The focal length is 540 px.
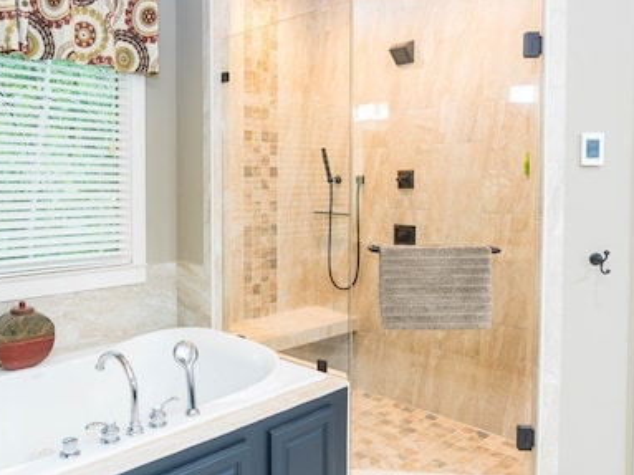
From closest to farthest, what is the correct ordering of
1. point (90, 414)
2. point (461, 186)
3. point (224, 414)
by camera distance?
point (224, 414)
point (90, 414)
point (461, 186)

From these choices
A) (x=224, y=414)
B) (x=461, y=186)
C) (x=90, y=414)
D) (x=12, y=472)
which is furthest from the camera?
(x=461, y=186)

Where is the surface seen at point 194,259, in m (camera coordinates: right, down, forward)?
(-0.68, 0.12, 2.97)

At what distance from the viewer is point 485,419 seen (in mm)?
3020

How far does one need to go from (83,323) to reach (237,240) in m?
0.93

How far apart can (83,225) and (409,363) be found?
1946mm

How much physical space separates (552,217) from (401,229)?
0.70 meters

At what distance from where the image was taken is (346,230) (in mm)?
3010

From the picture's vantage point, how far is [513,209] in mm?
2599

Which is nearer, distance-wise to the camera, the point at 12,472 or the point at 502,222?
the point at 12,472

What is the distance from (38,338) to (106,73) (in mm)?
1360

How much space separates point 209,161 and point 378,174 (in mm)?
894

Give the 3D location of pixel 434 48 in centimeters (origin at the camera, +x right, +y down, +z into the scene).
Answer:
(58, -95, 280)

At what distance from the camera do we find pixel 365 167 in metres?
2.89

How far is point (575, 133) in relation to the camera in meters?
2.33

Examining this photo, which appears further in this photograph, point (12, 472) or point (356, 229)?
point (356, 229)

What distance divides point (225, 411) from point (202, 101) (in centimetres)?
163

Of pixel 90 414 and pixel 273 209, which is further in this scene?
pixel 273 209

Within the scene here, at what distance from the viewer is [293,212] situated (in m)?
3.23

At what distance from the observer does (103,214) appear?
2.72 meters

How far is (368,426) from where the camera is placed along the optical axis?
293 centimetres

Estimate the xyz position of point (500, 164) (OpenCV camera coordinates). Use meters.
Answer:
(0.85, -0.35, 2.70)

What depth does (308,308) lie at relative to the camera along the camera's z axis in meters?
3.23
